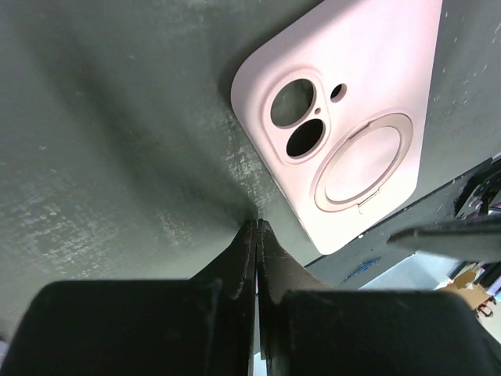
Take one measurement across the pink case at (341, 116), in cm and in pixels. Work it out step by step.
Real size ≈ 7.5 cm
Opposite edges: (268, 168), (434, 53)
Size in the image = √((434 - 268)² + (168 - 53)²) = 202 px
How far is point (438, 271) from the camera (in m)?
0.546
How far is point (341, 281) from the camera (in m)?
0.281
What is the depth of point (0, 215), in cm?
8.3
